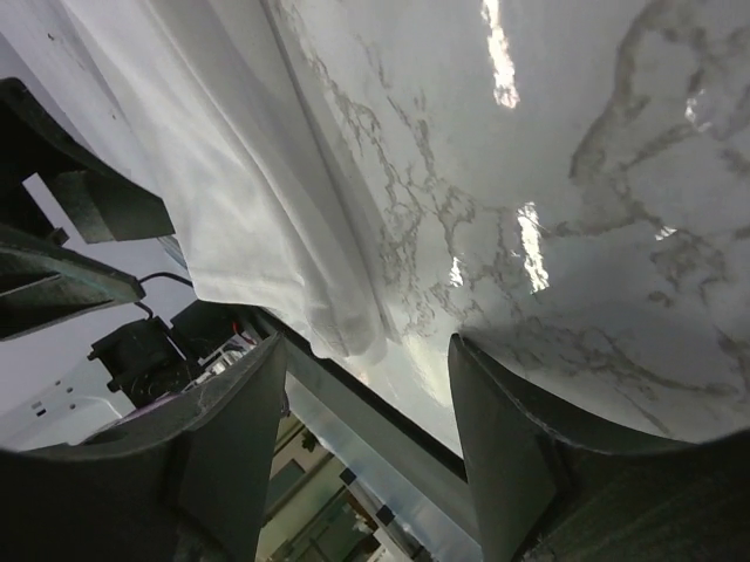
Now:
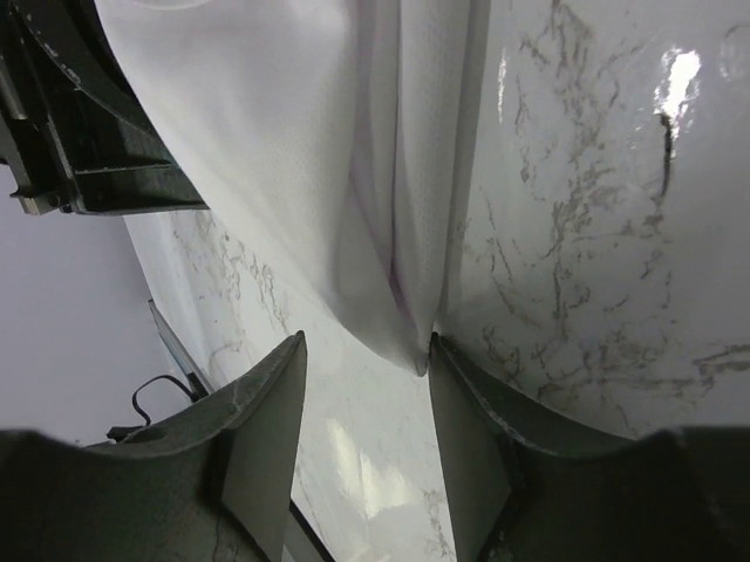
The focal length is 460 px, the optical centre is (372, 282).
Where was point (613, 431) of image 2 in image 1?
on the gripper
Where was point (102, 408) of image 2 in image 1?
hidden
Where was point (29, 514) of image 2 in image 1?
on the gripper
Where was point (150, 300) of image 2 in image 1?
hidden
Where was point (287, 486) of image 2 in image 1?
on the gripper
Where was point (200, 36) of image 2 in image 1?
out of view
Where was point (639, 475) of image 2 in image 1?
on the gripper
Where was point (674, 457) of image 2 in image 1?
on the gripper
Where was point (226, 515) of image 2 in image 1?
on the gripper
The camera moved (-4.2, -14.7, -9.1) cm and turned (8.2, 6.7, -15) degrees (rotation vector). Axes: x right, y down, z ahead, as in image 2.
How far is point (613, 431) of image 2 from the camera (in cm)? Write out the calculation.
Same point in image 1: it moves with the camera, so can't triangulate
Depth by eye ≈ 10.8 cm
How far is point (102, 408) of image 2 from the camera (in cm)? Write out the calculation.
Same point in image 1: hidden, so can't triangulate
Depth by eye ≈ 83.9 cm
